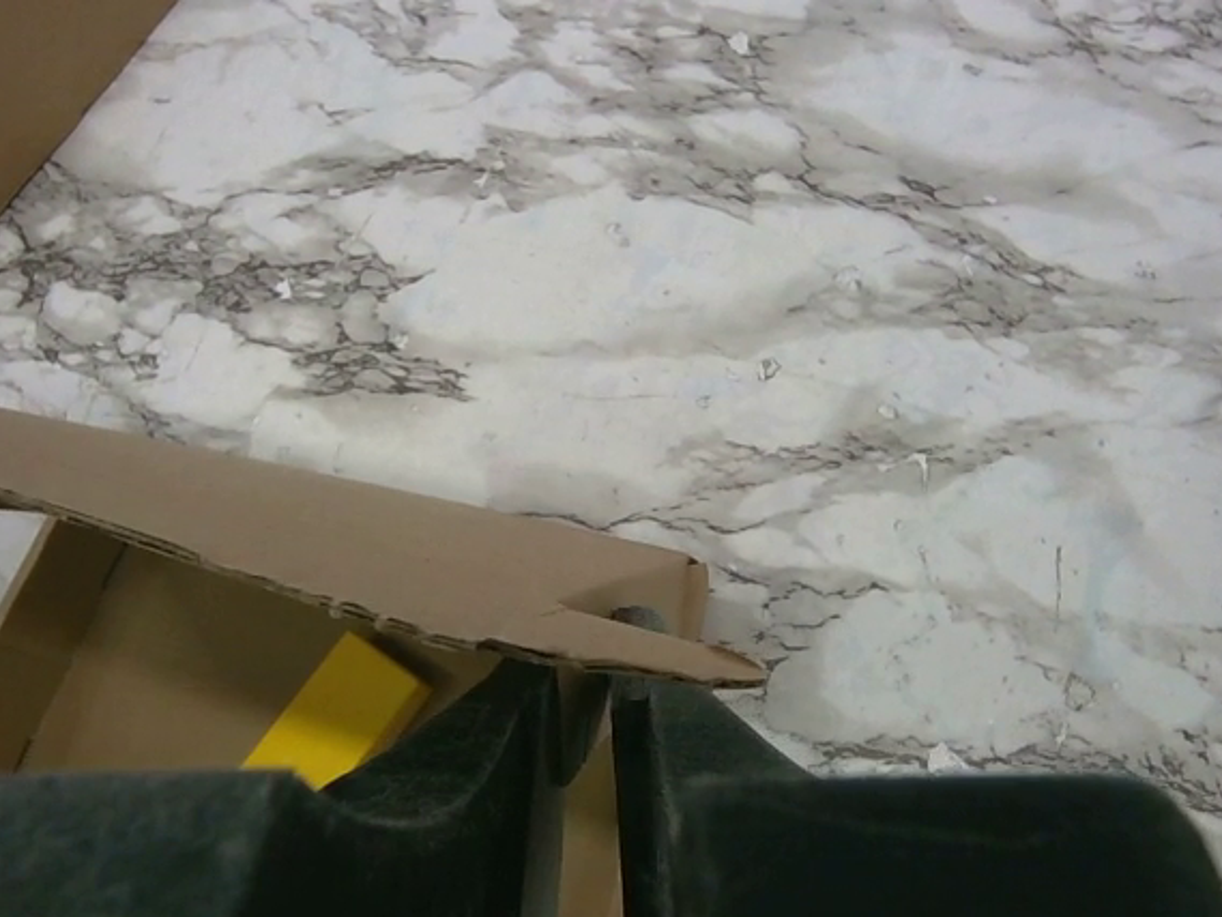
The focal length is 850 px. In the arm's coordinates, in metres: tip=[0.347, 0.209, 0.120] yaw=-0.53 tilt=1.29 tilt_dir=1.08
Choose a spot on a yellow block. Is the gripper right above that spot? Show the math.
Yellow block: pixel (361, 696)
Spot straight below the gripper: (655, 723)
Error right in the image ≈ -0.082 m
Error up in the image ≈ 0.007 m
Image right, in the arm's axes = (cos(yaw), sin(yaw)) = (cos(-0.53), sin(-0.53)) = (0.863, -0.506)
Image up, in the arm's axes = (-sin(yaw), cos(yaw)) = (0.506, 0.863)
Move = error right · image right + error up · image up = -0.082 · (0.863, -0.506) + 0.007 · (0.506, 0.863) = (-0.067, 0.048) m
Goal = tip + move = (0.347, 0.209) + (-0.067, 0.048) = (0.280, 0.257) m
Length of the move = √((-0.067)² + 0.048²) = 0.082 m
Lined up (within 0.02 m)? 0.082 ≥ 0.02, so no
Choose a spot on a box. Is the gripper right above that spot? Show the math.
Box: pixel (114, 653)
Spot straight below the gripper: (655, 723)
Error right in the image ≈ -0.167 m
Error up in the image ≈ 0.024 m
Image right, in the arm's axes = (cos(yaw), sin(yaw)) = (cos(-0.53), sin(-0.53)) = (0.863, -0.506)
Image up, in the arm's axes = (-sin(yaw), cos(yaw)) = (0.506, 0.863)
Move = error right · image right + error up · image up = -0.167 · (0.863, -0.506) + 0.024 · (0.506, 0.863) = (-0.132, 0.105) m
Goal = tip + move = (0.347, 0.209) + (-0.132, 0.105) = (0.215, 0.314) m
Length of the move = √((-0.132)² + 0.105²) = 0.169 m
Lined up (within 0.02 m)? 0.169 ≥ 0.02, so no
